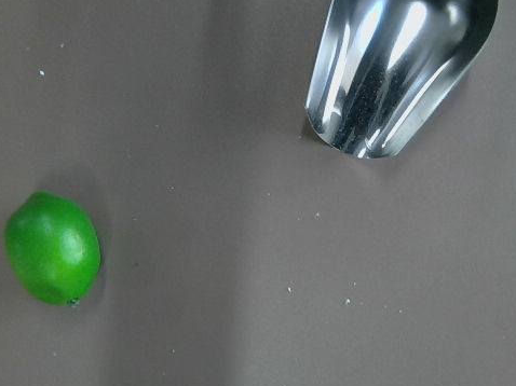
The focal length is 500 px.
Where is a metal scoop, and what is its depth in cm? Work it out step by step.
Position in the image: (401, 45)
Opposite edges: (327, 14), (472, 63)
Apparent size = sqrt((472 - 327)**2 + (63 - 14)**2) = 153 px
Physical size ~ 9.4 cm
Depth = focal length * physical size / apparent size = 500 * 9.4 / 153 = 30.7 cm
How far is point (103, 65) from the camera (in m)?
0.342
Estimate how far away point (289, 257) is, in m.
0.342
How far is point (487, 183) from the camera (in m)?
0.337
